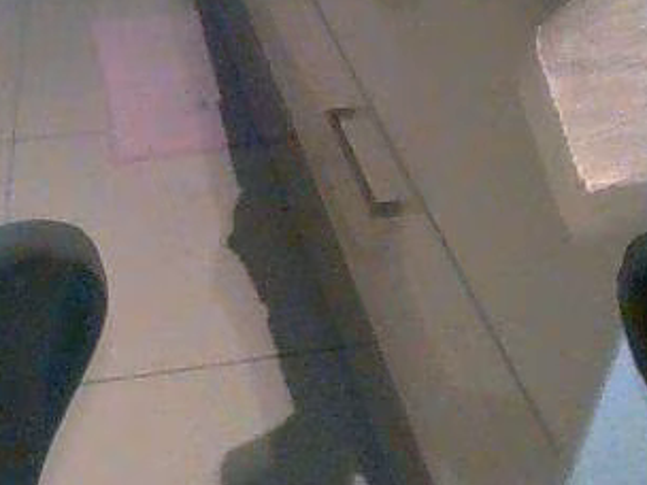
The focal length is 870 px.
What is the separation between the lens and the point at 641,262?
0.10m

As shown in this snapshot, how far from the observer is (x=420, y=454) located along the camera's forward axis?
2.999ft

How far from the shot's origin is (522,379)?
2.037ft

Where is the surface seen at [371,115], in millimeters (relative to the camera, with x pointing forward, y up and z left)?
(896, 132, -50)

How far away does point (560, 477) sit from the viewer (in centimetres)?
58.0

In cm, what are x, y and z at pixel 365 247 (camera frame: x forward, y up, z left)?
(101.0, -0.4, -4.8)

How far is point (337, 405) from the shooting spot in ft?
3.42

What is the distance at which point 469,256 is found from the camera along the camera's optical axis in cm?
68.8

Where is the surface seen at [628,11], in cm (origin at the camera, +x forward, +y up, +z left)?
(30.3, 8.1, -10.7)

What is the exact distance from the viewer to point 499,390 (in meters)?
0.67

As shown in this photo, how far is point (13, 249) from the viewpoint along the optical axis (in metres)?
0.09

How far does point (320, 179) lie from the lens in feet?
3.90
